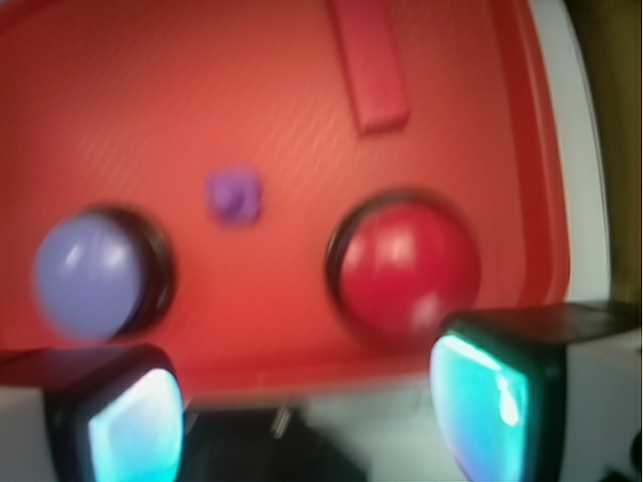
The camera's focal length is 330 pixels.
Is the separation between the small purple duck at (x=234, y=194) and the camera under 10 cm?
No
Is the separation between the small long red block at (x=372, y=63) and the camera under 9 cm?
No
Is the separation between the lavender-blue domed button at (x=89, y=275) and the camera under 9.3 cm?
No
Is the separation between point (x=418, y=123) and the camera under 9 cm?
No
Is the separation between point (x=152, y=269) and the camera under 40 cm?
Yes
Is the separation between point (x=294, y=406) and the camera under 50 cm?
Yes
